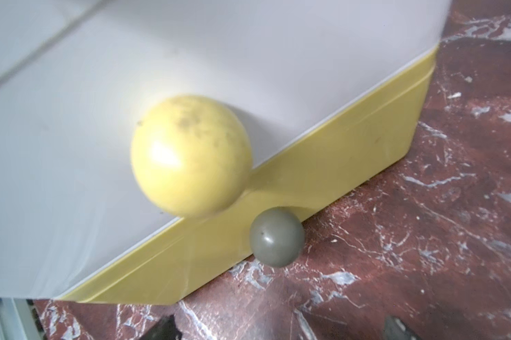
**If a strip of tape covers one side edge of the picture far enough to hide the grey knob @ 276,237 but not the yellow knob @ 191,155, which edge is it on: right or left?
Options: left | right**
right

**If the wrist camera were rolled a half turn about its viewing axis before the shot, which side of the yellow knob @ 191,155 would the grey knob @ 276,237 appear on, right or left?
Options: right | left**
left

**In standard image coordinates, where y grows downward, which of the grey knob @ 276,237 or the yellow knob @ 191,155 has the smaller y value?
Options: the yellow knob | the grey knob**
the yellow knob

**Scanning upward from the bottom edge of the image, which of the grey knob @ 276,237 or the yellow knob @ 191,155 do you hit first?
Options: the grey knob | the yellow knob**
the grey knob

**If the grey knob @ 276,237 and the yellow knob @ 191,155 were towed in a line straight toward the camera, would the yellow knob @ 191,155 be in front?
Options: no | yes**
yes

